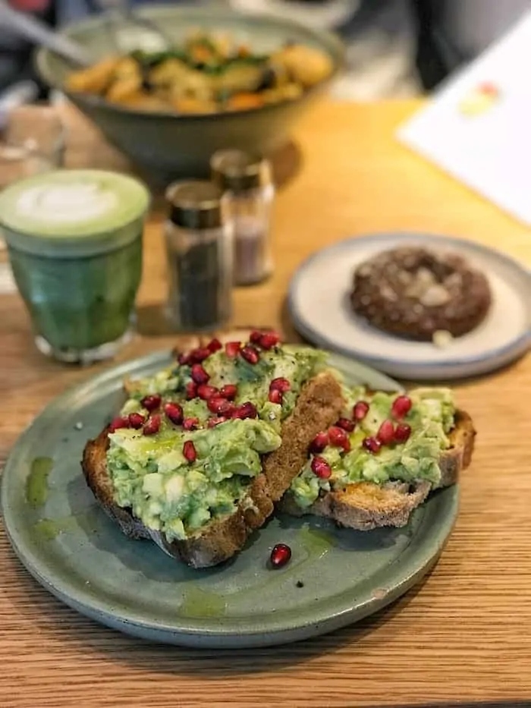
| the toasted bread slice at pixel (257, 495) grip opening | 8.6 centimetres. |
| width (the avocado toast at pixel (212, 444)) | 8.8 centimetres. |
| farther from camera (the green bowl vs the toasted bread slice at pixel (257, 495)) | The green bowl. |
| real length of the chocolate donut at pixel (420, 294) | 8.3 centimetres. |
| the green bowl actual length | 19.7 centimetres. |
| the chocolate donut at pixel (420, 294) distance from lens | 84.6 centimetres. |
